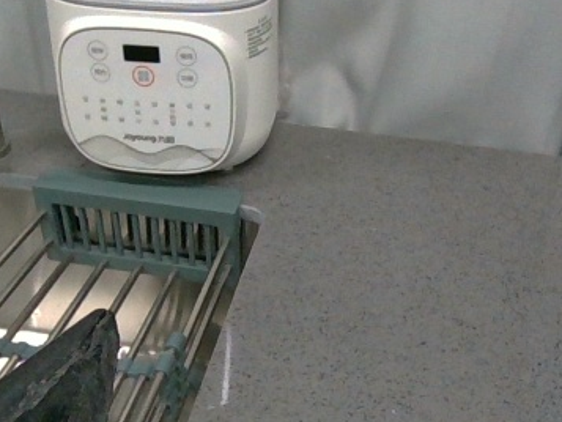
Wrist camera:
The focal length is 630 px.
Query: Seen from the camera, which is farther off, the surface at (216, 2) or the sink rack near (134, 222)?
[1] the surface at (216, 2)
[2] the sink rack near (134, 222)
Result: 2
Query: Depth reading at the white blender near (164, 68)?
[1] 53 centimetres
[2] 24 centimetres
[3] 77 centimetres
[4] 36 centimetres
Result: 1
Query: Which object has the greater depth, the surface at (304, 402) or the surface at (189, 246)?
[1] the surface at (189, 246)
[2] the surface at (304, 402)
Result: 1
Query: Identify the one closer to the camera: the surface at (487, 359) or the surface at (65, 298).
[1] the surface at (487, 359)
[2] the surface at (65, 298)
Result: 1
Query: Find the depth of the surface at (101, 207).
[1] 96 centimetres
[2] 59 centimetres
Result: 2
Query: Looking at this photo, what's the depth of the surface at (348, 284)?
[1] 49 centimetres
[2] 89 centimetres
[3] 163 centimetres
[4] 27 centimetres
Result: 1
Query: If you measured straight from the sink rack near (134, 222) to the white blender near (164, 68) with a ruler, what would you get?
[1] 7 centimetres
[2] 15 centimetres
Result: 2
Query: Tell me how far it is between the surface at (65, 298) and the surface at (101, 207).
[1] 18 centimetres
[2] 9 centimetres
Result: 2
